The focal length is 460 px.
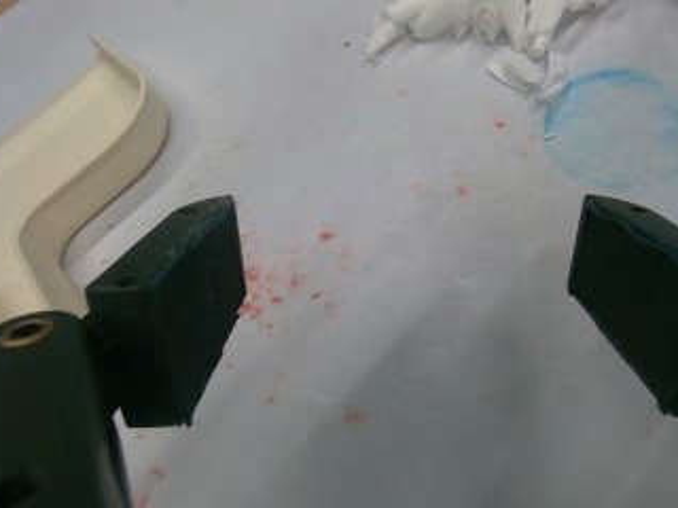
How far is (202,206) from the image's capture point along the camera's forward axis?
0.104 m

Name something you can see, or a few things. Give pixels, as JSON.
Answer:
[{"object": "faint blue ring", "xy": [630, 128]}]

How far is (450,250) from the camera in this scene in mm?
134

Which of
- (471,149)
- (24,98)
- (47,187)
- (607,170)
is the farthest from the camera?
(24,98)

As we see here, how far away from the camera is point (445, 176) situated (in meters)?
0.147

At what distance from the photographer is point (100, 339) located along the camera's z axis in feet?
0.247

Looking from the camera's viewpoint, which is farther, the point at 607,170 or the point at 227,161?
the point at 227,161

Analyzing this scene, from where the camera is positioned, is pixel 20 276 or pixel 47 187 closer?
pixel 20 276

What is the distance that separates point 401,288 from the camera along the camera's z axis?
0.437ft

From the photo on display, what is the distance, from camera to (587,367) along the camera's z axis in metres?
0.106

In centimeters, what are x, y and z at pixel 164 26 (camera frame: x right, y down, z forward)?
(-9.4, -12.4, 25.9)

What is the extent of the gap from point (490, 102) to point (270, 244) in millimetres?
91

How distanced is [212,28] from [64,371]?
0.728 feet

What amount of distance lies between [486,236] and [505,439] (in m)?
0.056

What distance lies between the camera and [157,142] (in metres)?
0.199

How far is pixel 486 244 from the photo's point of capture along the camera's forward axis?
0.429 ft

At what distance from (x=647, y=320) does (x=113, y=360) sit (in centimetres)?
8.9

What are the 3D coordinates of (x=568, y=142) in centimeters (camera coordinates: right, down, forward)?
(7.2, -3.5, 13.7)
